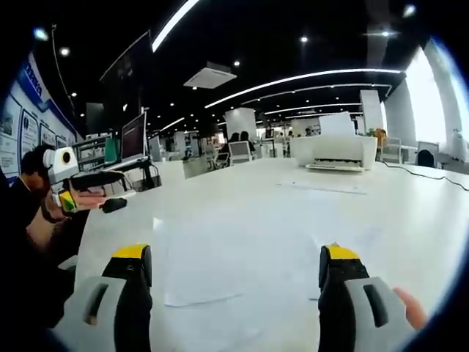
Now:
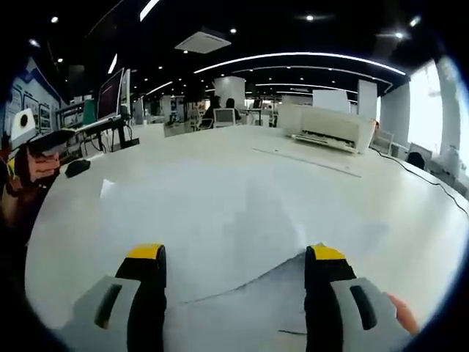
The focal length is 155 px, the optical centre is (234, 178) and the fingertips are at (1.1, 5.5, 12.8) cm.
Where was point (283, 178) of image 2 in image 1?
[302, 206]
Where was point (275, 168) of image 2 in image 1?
[295, 199]
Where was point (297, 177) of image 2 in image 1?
[313, 204]
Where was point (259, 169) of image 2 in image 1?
[281, 202]
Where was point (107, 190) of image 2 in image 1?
[156, 226]
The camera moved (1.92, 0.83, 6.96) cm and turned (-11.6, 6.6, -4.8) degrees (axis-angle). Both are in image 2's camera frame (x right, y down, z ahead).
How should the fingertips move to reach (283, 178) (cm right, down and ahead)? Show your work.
Same point in image 1: (302, 206)
Lens distortion: small
With the camera's turn undone = (302, 206) rotated by (11.6, -6.6, 4.8) degrees = (279, 178)
Disparity in x = 279 - 283 = -4 px, too small to triangulate
Depth by eye ≈ 25.3 cm
Right of the camera ≈ 8.3 cm
Down from the camera ≈ 0.1 cm
From the fingertips = (right, down, depth) - fingertips = (8.3, 0.1, 25.3) - (1.1, 5.5, 12.8) = (7.2, -5.4, 12.5) cm
Is that point where the fingertips would close? no
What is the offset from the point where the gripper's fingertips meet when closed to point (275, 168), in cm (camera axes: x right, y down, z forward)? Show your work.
Same point in image 1: (295, 199)
Lens distortion: small
With the camera's turn undone = (295, 199) rotated by (11.6, -6.6, 4.8) degrees = (274, 171)
Disparity in y = 171 - 168 = 3 px, too small to triangulate
Depth by eye ≈ 29.6 cm
Right of the camera ≈ 8.1 cm
Down from the camera ≈ -1.9 cm
From the fingertips = (right, down, depth) - fingertips = (8.1, -1.9, 29.6) - (1.1, 5.5, 12.8) = (7.0, -7.4, 16.8) cm
Is that point where the fingertips would close? no
